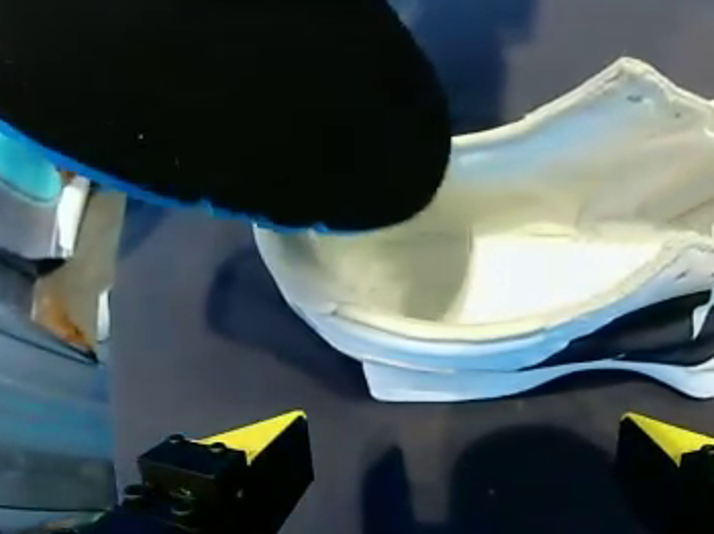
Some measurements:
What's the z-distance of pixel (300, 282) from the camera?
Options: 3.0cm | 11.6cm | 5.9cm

11.6cm

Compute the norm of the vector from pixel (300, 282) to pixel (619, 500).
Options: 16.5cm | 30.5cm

16.5cm

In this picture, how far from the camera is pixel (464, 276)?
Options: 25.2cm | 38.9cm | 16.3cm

16.3cm

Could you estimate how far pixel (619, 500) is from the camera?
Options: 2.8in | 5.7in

5.7in

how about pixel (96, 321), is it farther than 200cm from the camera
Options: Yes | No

No

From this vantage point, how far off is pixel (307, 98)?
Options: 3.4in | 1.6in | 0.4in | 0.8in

3.4in

